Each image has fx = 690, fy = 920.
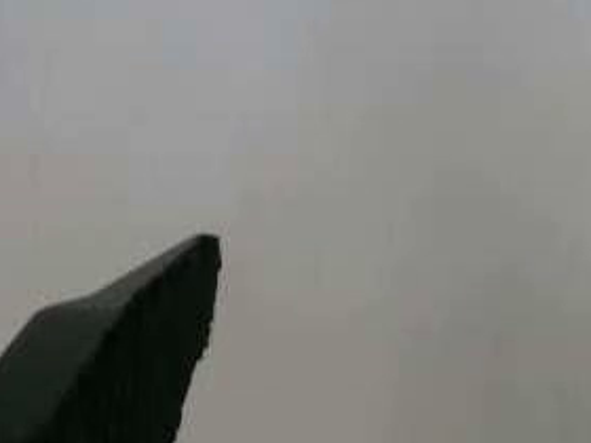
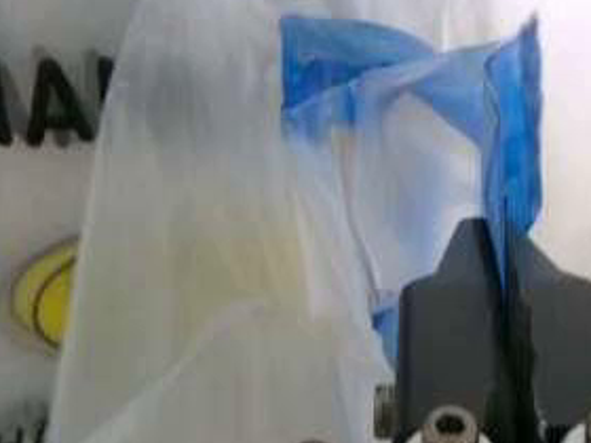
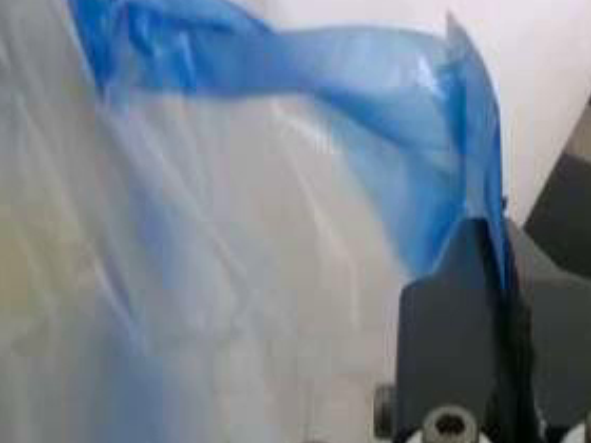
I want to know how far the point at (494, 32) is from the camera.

Roughly 45.0 cm

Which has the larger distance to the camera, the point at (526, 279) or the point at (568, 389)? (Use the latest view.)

The point at (526, 279)

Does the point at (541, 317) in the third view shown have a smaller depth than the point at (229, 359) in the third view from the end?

Yes

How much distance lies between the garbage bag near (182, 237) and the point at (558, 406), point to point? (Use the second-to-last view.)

Roughly 24.4 cm

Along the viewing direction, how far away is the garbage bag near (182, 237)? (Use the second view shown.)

Roughly 31.7 cm

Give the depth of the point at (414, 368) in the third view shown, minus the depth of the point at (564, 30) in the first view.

-33.7 cm

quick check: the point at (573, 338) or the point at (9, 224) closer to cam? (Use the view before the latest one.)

The point at (573, 338)

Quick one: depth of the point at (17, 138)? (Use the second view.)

Roughly 27.7 cm

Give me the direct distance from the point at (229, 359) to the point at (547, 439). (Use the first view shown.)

Roughly 24.7 cm

